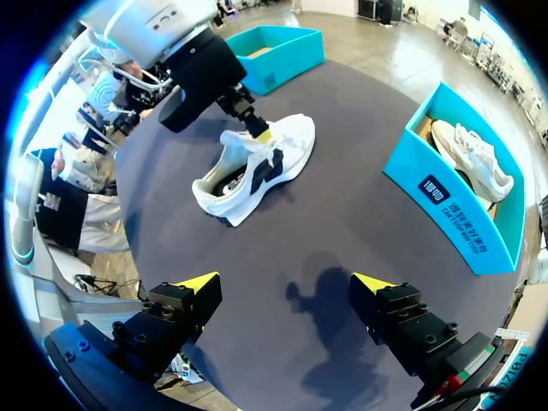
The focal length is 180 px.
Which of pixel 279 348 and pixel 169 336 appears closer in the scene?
pixel 169 336

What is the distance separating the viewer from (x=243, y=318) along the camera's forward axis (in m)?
0.305

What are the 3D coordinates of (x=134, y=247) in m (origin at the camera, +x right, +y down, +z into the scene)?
(-0.468, 0.113, 0.403)

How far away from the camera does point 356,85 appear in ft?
1.434

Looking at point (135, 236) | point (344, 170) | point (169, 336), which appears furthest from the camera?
point (135, 236)

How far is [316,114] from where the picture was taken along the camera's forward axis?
418mm

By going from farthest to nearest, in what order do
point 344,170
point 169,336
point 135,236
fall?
1. point 135,236
2. point 344,170
3. point 169,336

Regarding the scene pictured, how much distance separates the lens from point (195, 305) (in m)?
0.072

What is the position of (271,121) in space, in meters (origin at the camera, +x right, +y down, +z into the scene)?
(-0.038, -0.236, 0.433)

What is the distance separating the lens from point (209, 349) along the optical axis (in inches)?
11.40

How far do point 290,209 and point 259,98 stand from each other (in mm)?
373

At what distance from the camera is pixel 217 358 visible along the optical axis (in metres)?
0.281

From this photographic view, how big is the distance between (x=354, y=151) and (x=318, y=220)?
0.177 m

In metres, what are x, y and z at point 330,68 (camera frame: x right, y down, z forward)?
(0.159, -0.504, 0.481)

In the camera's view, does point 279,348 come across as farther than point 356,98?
No

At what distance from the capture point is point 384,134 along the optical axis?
0.370 metres

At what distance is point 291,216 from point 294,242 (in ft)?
0.172

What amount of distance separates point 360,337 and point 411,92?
2.362ft

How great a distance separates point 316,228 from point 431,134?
1.337 feet

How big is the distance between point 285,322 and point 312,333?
57mm

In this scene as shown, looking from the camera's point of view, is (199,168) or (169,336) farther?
(199,168)

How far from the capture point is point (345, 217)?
13.06 inches

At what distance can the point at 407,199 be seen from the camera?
318 millimetres
